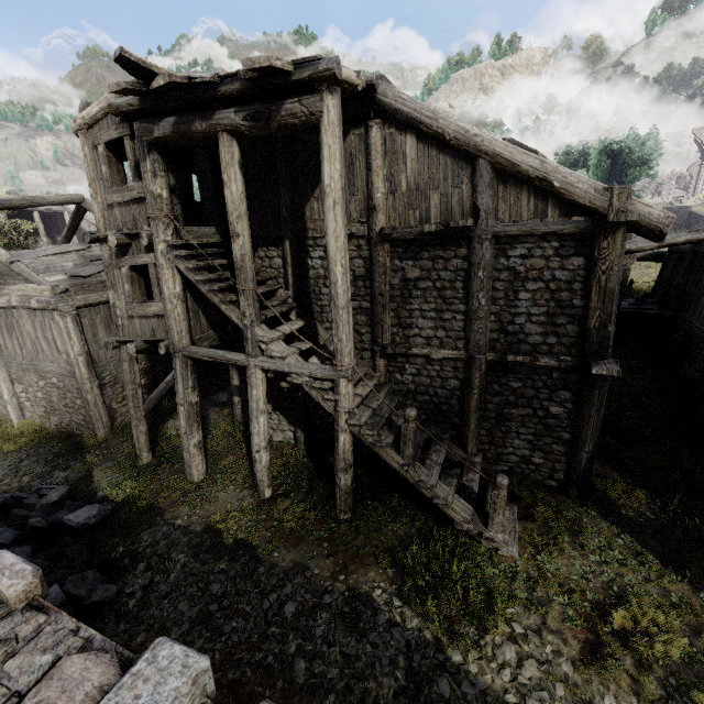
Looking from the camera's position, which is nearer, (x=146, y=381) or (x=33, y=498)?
(x=33, y=498)

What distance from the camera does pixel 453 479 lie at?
812cm

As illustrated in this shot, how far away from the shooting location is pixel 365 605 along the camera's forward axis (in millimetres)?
6684

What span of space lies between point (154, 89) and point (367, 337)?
6.66m

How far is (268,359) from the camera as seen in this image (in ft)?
26.9

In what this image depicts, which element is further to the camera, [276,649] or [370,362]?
[370,362]

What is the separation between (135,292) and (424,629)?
10124 mm

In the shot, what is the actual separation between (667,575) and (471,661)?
13.4 feet

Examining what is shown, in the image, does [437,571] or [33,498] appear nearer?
[437,571]

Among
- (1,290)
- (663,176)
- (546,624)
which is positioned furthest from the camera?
(663,176)

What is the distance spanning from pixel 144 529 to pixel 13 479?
626 centimetres

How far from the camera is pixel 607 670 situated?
5.43m

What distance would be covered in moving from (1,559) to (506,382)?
872 cm

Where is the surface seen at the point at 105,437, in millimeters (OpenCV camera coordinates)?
(-9005, 3109, 12836)

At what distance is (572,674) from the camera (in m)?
5.42

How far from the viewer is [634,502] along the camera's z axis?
7.98 m

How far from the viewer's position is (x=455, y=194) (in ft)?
25.5

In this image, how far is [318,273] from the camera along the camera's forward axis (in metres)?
9.52

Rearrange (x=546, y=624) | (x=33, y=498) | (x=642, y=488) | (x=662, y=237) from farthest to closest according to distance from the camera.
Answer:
(x=33, y=498)
(x=642, y=488)
(x=662, y=237)
(x=546, y=624)

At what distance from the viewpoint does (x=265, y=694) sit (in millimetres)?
5590

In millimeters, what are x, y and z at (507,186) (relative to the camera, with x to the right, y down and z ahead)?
(3268, -3476, 7391)

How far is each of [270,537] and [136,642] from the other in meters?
2.92

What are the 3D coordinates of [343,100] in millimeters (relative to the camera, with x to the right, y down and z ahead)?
(-187, -5690, 7969)
